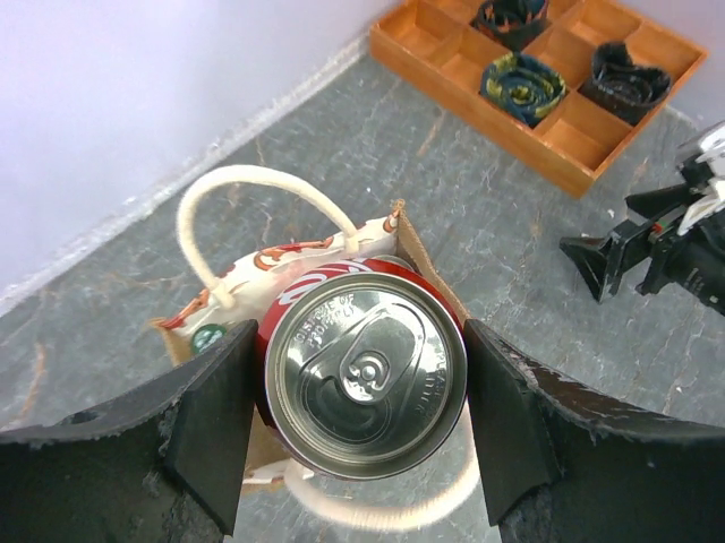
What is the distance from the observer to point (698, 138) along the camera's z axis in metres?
0.305

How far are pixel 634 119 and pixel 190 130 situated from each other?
1.679 feet

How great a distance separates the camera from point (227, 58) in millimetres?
473

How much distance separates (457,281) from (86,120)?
40.1cm

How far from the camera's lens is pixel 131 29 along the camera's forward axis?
38.6cm

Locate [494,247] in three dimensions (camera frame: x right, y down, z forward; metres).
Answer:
(0.143, -0.027, 0.504)

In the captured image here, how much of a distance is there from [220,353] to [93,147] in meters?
0.421

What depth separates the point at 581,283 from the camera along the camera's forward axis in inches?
19.16

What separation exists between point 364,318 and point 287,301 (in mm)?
23

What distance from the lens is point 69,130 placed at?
404 mm

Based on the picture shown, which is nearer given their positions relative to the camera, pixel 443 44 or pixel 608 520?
pixel 608 520

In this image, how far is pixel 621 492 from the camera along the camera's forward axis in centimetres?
5.6

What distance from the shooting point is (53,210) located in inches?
17.52

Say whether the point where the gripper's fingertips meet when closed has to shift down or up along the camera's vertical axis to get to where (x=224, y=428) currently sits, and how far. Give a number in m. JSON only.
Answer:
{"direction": "down", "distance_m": 0.018}

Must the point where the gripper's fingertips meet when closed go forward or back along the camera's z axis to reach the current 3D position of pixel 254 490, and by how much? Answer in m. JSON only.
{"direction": "forward", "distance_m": 0.262}

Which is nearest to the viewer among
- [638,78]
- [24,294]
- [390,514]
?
[390,514]

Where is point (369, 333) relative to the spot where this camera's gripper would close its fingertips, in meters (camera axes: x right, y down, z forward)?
(0.003, -0.003, -0.032)

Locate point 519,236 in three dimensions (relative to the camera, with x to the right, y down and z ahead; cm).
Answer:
(17.3, -3.9, 50.9)

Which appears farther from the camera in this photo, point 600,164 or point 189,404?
point 600,164

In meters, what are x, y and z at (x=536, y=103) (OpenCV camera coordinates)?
(0.198, -0.198, 0.520)

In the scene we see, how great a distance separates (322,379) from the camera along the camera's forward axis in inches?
4.54

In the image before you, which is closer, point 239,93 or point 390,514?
point 390,514

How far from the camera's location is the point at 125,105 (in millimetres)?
427

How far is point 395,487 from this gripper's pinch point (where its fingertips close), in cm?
32.1

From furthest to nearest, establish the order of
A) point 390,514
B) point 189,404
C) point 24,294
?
point 24,294, point 390,514, point 189,404

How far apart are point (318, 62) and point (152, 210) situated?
0.933ft

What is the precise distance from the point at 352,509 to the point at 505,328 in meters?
0.307
